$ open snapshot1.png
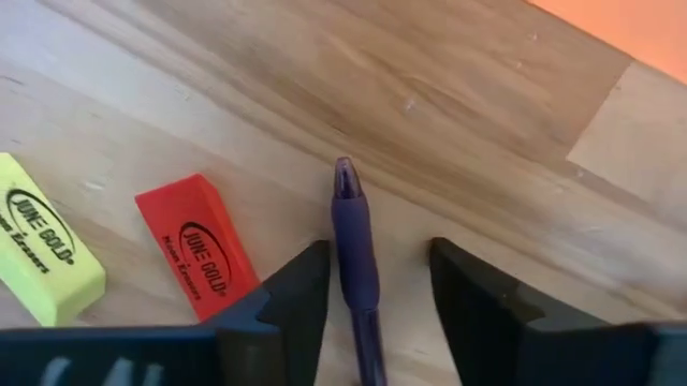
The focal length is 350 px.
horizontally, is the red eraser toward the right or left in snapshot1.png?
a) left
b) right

a

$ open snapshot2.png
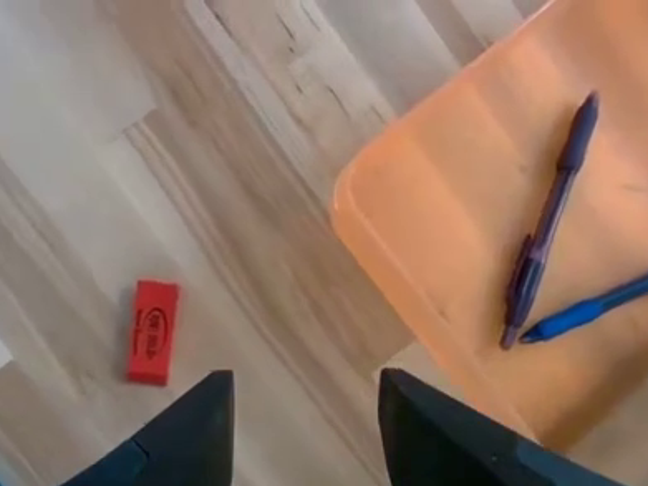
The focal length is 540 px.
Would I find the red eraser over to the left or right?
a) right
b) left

b

